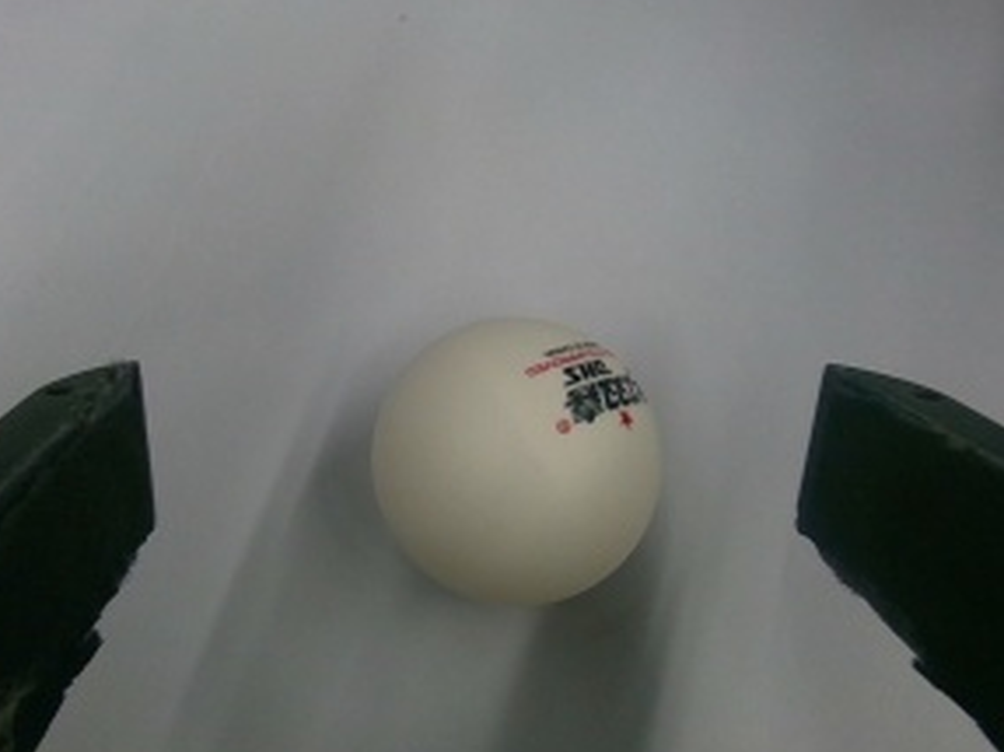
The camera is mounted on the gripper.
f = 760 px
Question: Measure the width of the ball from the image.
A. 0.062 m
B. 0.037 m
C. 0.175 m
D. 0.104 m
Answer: B

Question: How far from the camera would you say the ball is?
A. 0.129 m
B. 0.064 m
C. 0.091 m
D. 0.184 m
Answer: C

